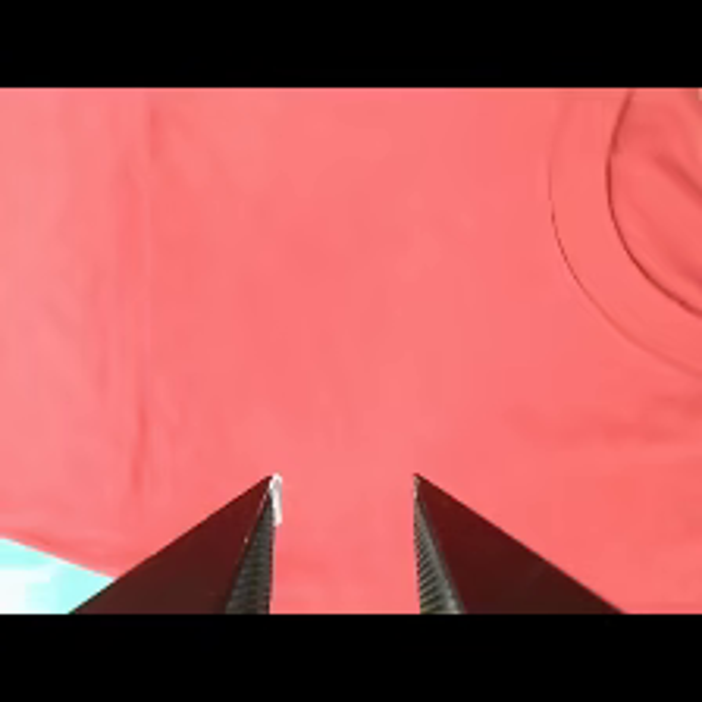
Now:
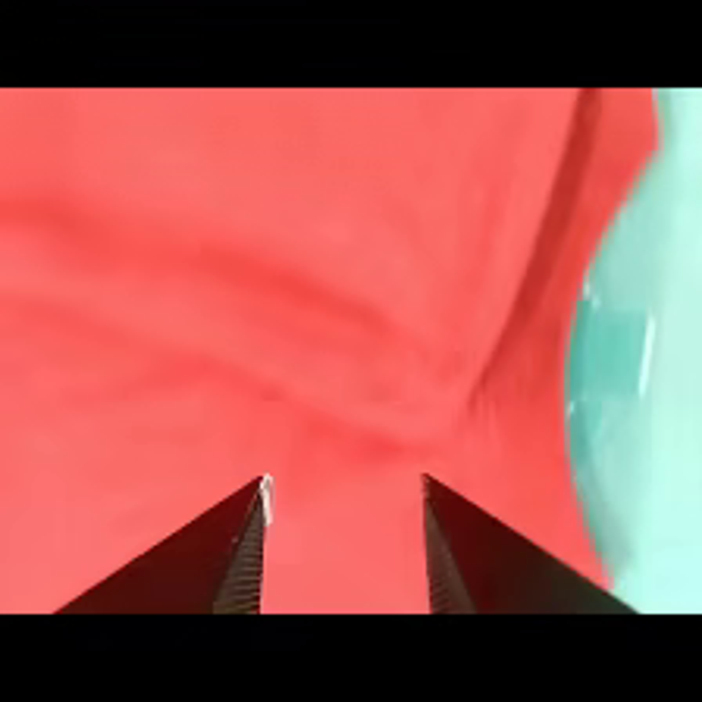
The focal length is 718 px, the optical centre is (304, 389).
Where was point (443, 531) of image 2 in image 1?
on the gripper
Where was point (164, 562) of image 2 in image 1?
on the gripper
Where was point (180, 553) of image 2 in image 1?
on the gripper
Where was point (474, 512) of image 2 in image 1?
on the gripper
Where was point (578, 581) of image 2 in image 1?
on the gripper
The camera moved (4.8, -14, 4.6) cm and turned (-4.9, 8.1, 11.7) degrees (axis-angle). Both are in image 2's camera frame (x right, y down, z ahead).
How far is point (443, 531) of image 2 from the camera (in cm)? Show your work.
Same point in image 1: it moves with the camera, so can't triangulate
Depth ≈ 15.2 cm
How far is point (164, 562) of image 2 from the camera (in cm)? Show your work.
Same point in image 1: it moves with the camera, so can't triangulate
Depth ≈ 11.9 cm
